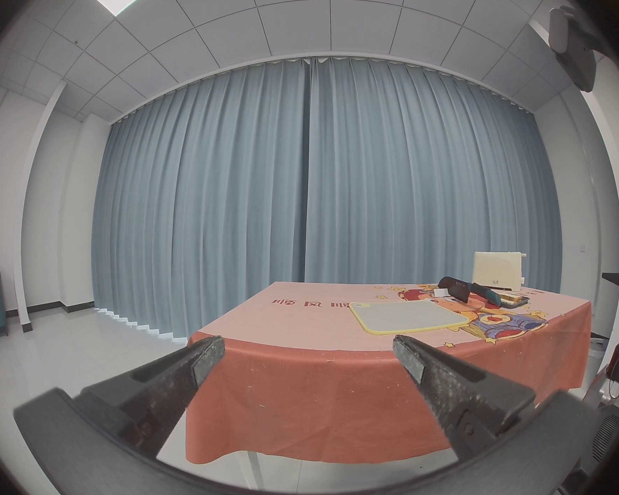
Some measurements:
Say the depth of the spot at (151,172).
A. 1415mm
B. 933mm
A
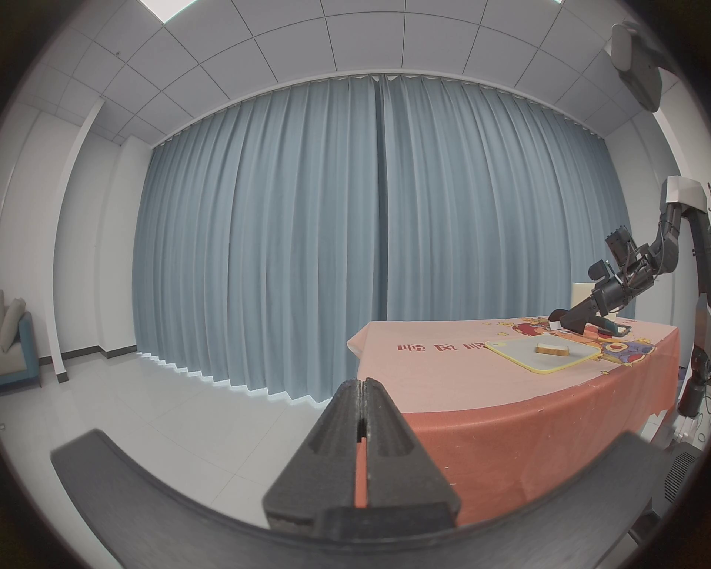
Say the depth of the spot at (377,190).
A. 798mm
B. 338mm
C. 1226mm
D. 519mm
C
